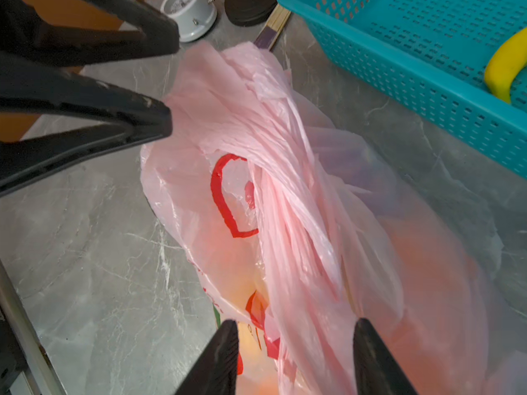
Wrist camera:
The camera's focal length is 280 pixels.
[request] Distance from the end of the fingers to the knot near 285,191, please. [cm] Tell me briefly.
[reply] Looks like 5.3 cm.
